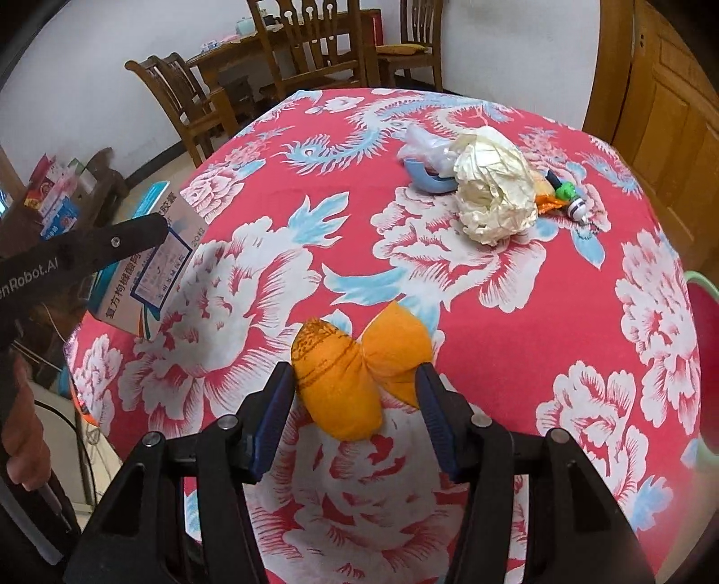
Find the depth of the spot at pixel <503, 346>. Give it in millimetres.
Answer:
~127 mm
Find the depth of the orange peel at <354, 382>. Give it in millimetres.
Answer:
~110 mm
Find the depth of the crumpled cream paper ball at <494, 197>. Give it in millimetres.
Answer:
~129 mm
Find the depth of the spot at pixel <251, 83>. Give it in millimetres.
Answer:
~1595 mm
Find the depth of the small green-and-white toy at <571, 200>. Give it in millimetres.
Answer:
~153 mm
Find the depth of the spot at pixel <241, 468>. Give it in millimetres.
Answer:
~60 mm
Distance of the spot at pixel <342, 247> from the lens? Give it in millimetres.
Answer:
~176 mm
